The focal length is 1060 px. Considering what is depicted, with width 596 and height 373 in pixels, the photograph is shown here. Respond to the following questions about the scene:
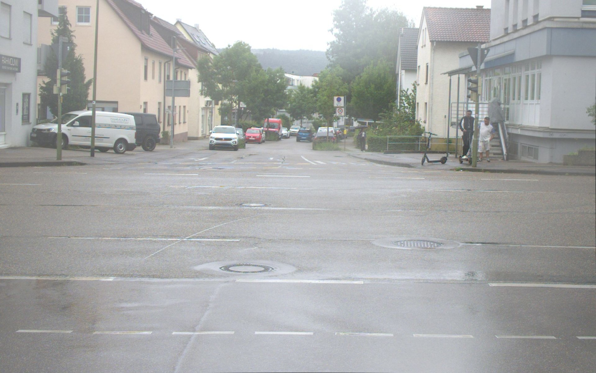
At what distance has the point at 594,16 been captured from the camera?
122 feet

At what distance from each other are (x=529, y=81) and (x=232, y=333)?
3622 cm

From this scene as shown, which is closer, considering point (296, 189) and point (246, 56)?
point (296, 189)

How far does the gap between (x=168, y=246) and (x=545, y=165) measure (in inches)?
862

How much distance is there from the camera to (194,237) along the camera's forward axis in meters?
16.7

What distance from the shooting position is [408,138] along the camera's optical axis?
2958 inches

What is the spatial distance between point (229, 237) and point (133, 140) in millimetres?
31997

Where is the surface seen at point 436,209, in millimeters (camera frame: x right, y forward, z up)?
(2789, 21102, -539)

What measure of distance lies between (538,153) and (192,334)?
112ft

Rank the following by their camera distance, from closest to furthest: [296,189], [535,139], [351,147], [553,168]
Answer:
[296,189]
[553,168]
[535,139]
[351,147]

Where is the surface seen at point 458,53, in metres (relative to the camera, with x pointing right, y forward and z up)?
(11.33, 74.08, 8.89)

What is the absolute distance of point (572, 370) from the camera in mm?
7978

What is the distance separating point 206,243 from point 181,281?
313 cm

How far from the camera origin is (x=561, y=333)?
9627mm

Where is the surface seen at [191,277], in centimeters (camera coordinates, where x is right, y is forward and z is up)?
(-127, 1297, -115)

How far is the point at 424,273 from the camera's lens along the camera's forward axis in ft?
43.9

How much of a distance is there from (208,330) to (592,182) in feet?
66.0

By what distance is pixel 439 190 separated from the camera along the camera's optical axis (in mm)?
24752

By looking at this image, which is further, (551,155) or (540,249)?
(551,155)

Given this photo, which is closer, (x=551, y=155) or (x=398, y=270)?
(x=398, y=270)

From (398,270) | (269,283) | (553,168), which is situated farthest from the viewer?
(553,168)

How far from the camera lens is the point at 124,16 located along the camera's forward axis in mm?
65836

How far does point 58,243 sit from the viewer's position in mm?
15763
